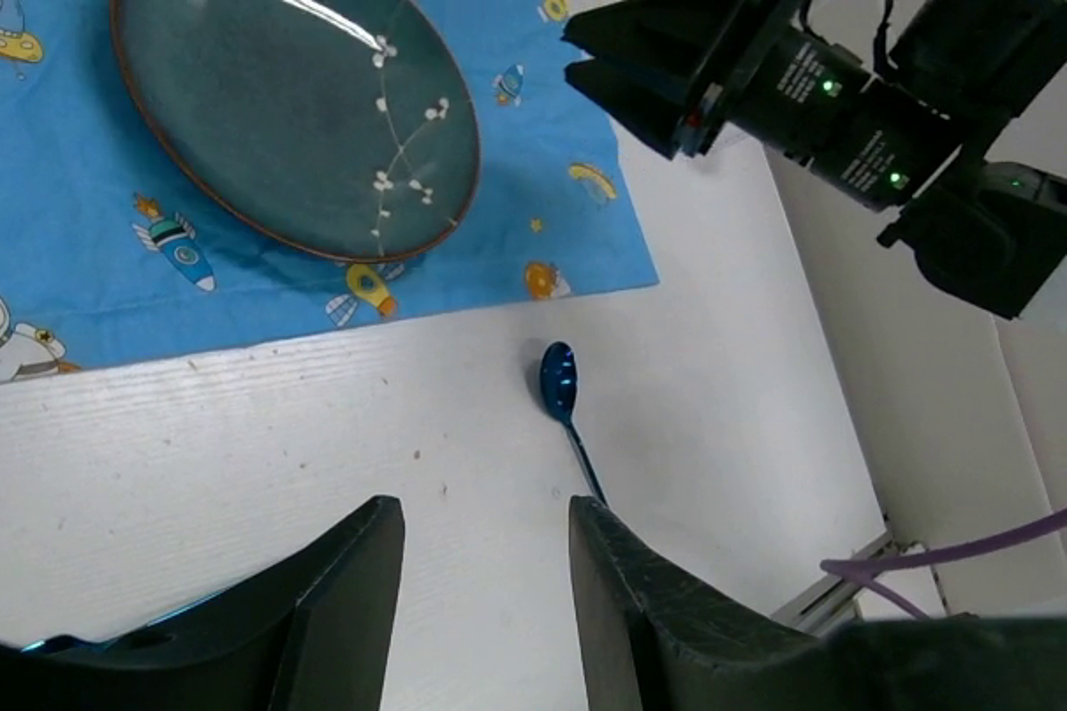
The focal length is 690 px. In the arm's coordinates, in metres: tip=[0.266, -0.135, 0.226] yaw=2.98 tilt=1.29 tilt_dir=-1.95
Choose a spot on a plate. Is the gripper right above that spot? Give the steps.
Plate: pixel (293, 115)
Where the gripper would land: (206, 592)
Gap right in the picture ≈ 0.008 m
Gap up in the picture ≈ 0.268 m
Picture right, in the arm's axes = (cos(yaw), sin(yaw)) = (cos(2.98), sin(2.98)) = (-0.987, 0.161)
Picture up, in the arm's axes = (-sin(yaw), cos(yaw)) = (-0.161, -0.987)
Move = gap right × picture right + gap up × picture up = 0.008 × (-0.987, 0.161) + 0.268 × (-0.161, -0.987) = (-0.051, -0.263) m
Goal = tip + move = (0.266, -0.135) + (-0.051, -0.263) = (0.215, -0.398) m
Distance to move = √((-0.051)² + (-0.263)²) = 0.268 m
Lined up (within 0.02 m)? 0.268 ≥ 0.02, so no
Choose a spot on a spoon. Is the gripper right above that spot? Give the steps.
Spoon: pixel (560, 396)
Where the gripper would land: (206, 592)
Gap right in the picture ≈ 0.208 m
Gap up in the picture ≈ 0.140 m
Picture right, in the arm's axes = (cos(yaw), sin(yaw)) = (cos(2.98), sin(2.98)) = (-0.987, 0.161)
Picture up, in the arm's axes = (-sin(yaw), cos(yaw)) = (-0.161, -0.987)
Move = gap right × picture right + gap up × picture up = 0.208 × (-0.987, 0.161) + 0.140 × (-0.161, -0.987) = (-0.228, -0.105) m
Goal = tip + move = (0.266, -0.135) + (-0.228, -0.105) = (0.038, -0.240) m
Distance to move = √((-0.228)² + (-0.105)²) = 0.251 m
Lined up (within 0.02 m)? 0.251 ≥ 0.02, so no
